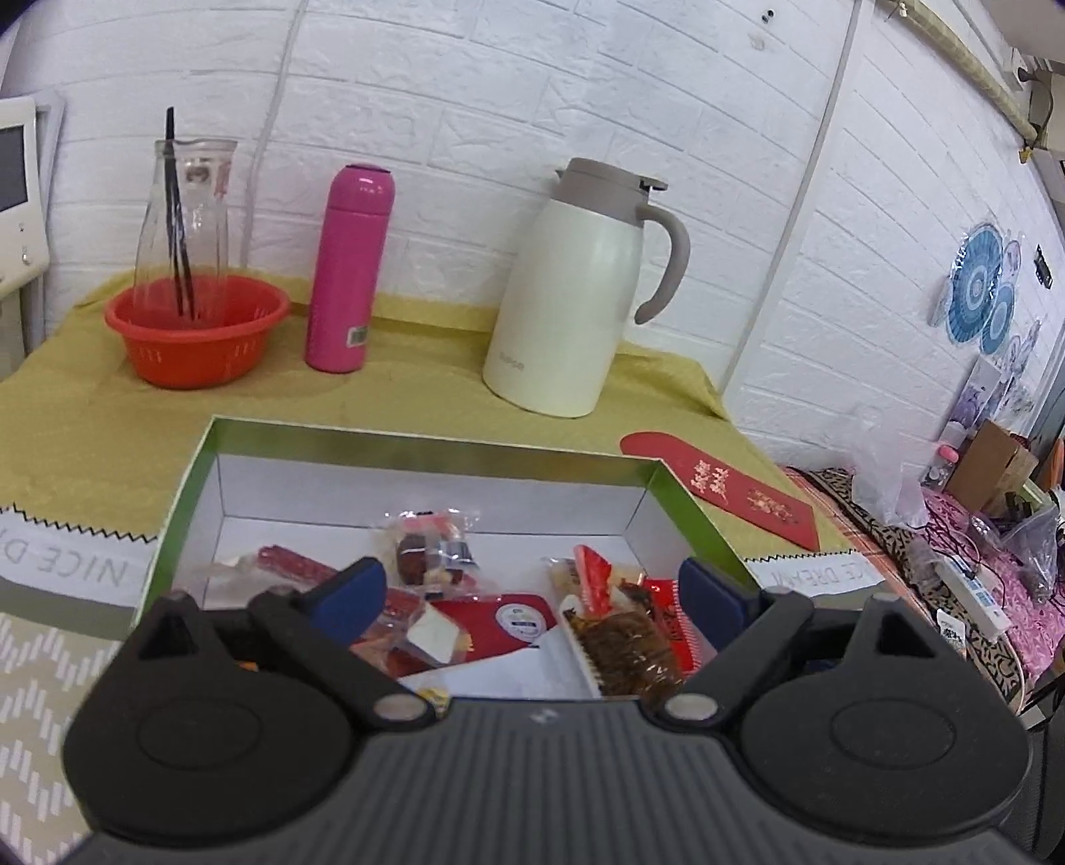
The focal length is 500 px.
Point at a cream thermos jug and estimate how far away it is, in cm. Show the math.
Pixel: (571, 289)
Edge pixels: (516, 257), (646, 321)
Size in pixels = sqrt((646 - 516)^2 + (321 - 257)^2) = 145 px
Actual size: about 14.4 cm
Depth = focal length * actual size / size in pixels = 500 * 14.4 / 145 = 49.7 cm
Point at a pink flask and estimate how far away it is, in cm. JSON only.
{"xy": [364, 190], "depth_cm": 37.5}
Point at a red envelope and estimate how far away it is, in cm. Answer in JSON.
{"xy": [711, 478], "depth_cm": 48.9}
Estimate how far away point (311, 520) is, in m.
0.266
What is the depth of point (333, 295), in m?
0.414
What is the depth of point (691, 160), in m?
0.522
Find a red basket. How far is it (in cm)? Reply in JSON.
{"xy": [212, 355], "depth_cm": 32.8}
